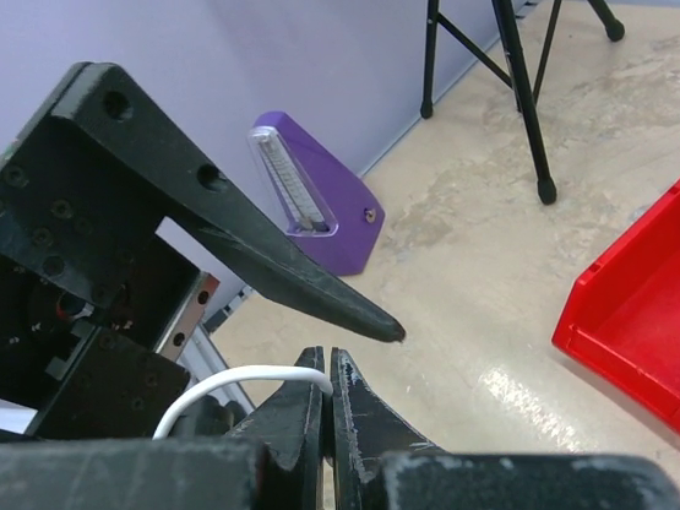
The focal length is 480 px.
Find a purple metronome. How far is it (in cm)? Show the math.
Location: (336, 215)
Endpoints: (250, 134), (369, 253)
Apparent size = √((369 - 250)² + (253 - 134)²) = 168 px
Physical size ≈ 20.3 cm
Depth = focal length · physical size / apparent size = 480 · 20.3 / 168 = 58.0 cm
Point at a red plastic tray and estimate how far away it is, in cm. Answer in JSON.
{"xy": [637, 319], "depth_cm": 41.7}
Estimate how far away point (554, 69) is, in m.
0.625
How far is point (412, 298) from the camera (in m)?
0.549
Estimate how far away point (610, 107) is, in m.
0.550
